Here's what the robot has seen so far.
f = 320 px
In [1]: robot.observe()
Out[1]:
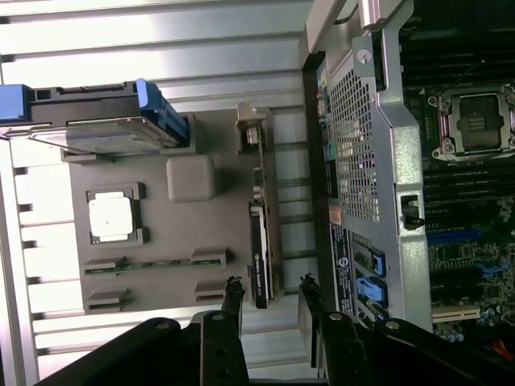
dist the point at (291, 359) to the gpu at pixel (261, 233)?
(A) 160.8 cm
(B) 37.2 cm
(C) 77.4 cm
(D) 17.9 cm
(D) 17.9 cm
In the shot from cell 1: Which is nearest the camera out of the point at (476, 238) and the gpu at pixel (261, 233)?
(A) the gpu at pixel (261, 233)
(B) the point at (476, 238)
(A) the gpu at pixel (261, 233)
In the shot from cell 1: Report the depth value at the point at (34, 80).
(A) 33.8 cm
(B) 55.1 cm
(A) 33.8 cm
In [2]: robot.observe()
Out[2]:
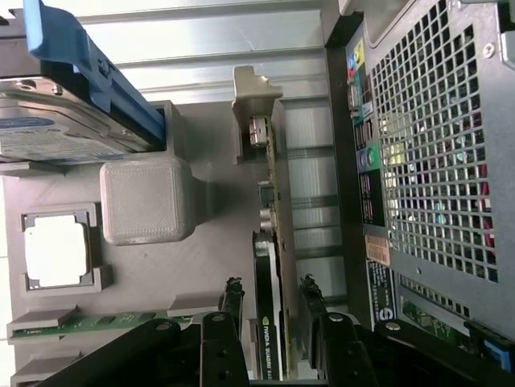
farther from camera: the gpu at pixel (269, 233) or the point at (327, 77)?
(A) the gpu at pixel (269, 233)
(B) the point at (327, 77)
(B) the point at (327, 77)
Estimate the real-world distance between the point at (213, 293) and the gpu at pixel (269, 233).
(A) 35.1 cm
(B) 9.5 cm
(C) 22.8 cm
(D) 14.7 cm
(B) 9.5 cm
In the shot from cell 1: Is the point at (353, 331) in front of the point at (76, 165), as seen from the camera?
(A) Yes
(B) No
(A) Yes
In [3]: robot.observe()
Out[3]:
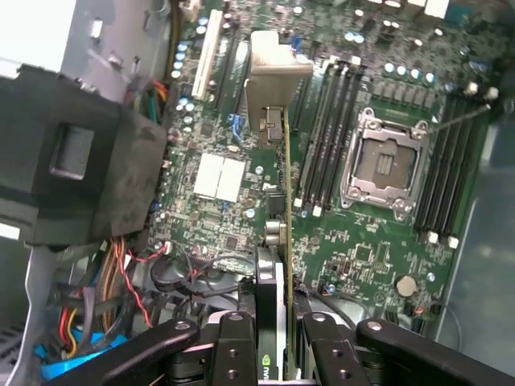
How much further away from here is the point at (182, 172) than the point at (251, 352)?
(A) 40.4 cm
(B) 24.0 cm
(B) 24.0 cm
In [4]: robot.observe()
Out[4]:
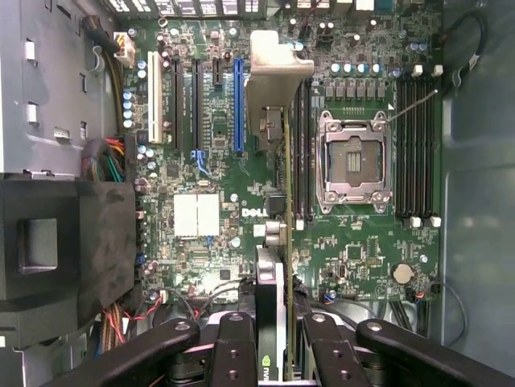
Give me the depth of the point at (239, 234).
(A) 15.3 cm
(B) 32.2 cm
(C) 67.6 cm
(B) 32.2 cm
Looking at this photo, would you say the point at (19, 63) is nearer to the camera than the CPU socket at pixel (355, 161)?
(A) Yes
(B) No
(A) Yes
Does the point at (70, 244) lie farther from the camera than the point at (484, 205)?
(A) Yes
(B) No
(B) No
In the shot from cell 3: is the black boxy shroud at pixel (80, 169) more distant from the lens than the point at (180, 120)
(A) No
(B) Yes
(A) No
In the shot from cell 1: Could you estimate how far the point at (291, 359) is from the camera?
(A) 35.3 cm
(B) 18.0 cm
(A) 35.3 cm
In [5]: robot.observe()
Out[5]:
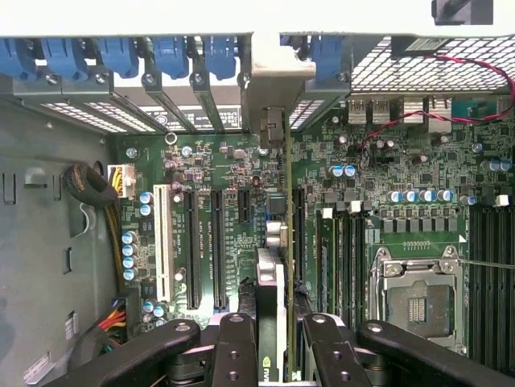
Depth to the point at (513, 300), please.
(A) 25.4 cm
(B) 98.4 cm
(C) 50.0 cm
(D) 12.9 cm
(A) 25.4 cm
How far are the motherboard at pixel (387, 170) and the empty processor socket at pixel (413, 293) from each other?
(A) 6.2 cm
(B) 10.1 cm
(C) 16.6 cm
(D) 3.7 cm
(B) 10.1 cm
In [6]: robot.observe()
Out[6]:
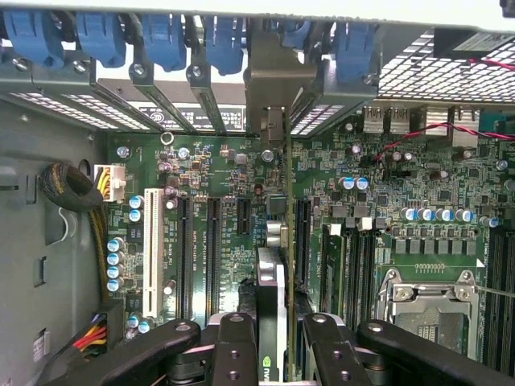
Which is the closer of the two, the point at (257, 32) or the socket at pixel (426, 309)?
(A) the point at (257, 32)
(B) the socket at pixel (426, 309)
(A) the point at (257, 32)
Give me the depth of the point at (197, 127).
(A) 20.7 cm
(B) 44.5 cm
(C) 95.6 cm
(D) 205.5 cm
(A) 20.7 cm
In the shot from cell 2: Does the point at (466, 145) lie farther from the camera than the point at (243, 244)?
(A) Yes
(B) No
(B) No
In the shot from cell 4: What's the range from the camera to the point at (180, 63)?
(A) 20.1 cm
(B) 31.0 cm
(B) 31.0 cm
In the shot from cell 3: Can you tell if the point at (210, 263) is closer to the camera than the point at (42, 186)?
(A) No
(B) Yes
(A) No
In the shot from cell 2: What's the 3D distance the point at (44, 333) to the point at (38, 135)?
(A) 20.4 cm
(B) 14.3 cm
(B) 14.3 cm
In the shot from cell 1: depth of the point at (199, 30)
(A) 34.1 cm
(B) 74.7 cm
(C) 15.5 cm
(A) 34.1 cm
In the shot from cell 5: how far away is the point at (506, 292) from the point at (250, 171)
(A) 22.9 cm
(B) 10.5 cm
(A) 22.9 cm
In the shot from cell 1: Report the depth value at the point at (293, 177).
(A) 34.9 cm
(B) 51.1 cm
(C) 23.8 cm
(A) 34.9 cm
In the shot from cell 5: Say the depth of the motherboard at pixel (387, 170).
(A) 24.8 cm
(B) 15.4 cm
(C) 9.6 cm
(A) 24.8 cm
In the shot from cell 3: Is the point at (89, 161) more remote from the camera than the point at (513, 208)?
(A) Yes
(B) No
(B) No
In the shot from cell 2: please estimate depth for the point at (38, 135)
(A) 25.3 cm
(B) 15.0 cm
(B) 15.0 cm
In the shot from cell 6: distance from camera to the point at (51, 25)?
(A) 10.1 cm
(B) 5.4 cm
(A) 10.1 cm
